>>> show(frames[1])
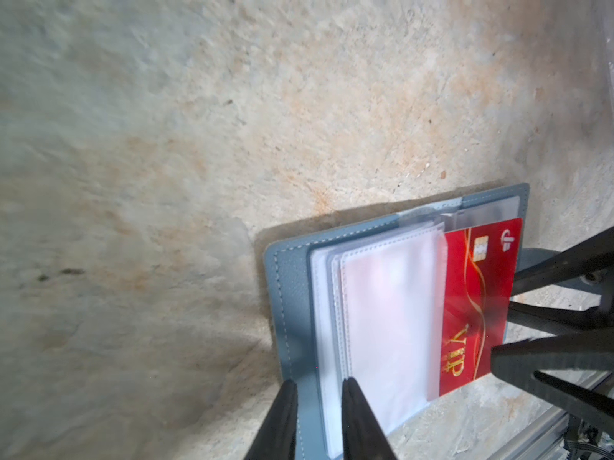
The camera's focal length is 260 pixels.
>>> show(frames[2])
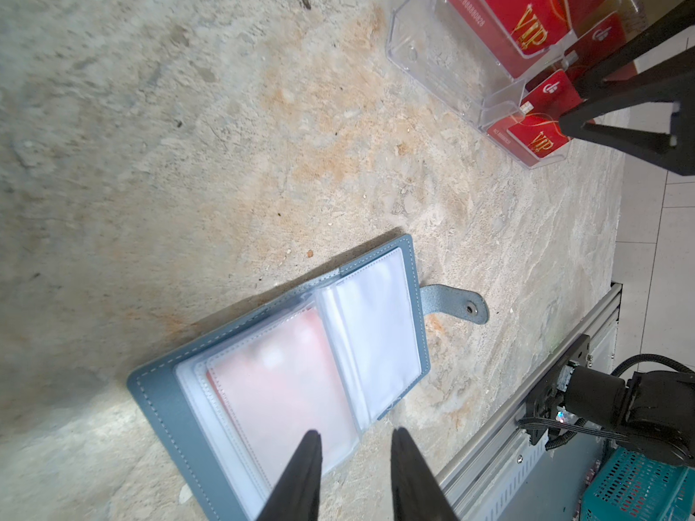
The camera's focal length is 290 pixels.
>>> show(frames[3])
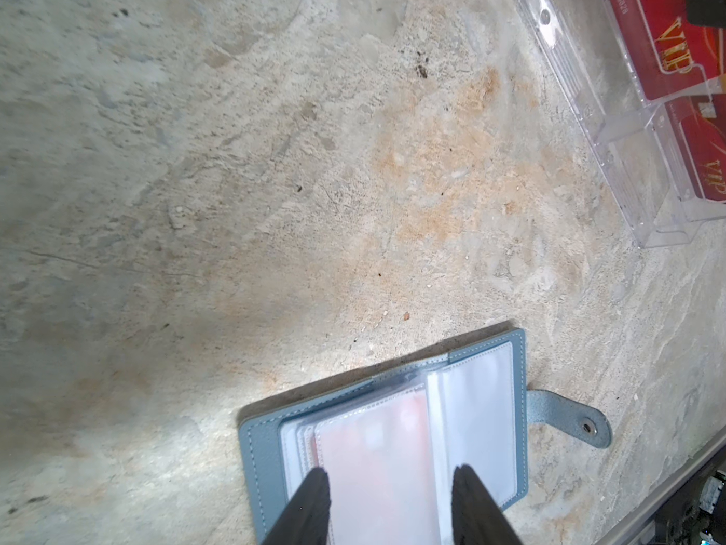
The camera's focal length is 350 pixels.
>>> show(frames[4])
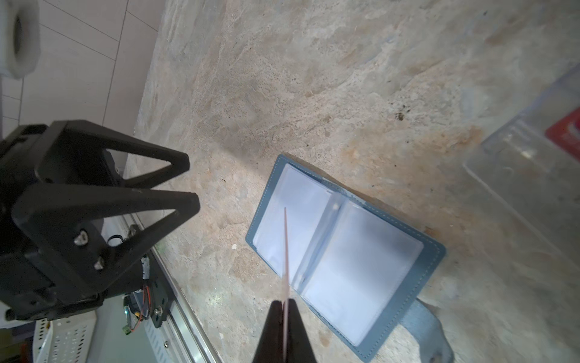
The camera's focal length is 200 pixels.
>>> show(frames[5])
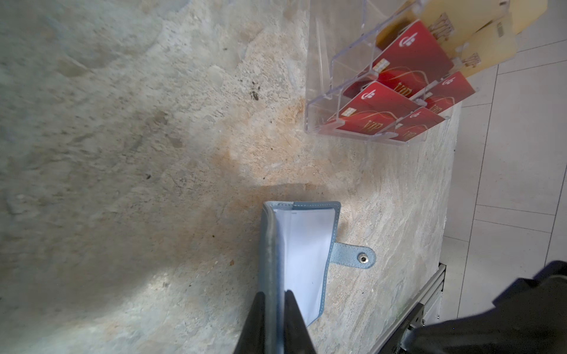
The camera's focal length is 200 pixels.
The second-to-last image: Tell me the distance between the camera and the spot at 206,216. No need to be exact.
297 mm
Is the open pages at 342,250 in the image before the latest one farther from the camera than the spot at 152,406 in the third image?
yes
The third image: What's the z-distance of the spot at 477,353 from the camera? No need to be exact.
182 mm
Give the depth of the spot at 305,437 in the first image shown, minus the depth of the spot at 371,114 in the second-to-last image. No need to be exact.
-65 mm
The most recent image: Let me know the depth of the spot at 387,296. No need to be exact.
338 mm
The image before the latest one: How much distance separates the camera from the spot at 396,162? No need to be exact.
158 mm
